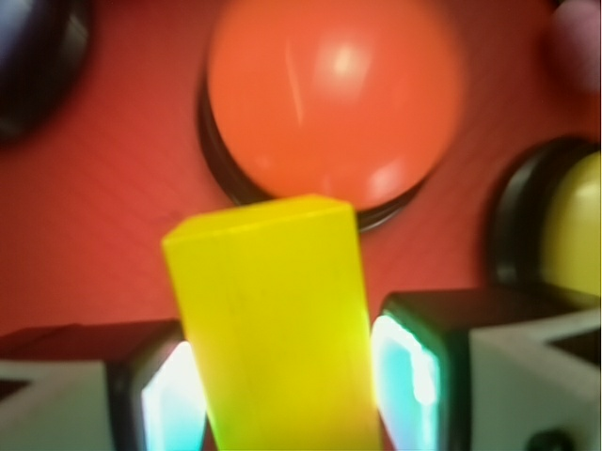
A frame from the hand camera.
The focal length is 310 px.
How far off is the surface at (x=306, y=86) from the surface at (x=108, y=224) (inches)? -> Straight line: 3 in.
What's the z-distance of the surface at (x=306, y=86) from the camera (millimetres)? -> Maybe 83 mm.
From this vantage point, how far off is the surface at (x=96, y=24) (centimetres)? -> I'd say 11 cm.
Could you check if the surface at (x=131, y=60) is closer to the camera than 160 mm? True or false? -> true
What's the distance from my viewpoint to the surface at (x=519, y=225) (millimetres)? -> Roughly 106 mm.
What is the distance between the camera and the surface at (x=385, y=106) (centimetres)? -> 9 cm, roughly.
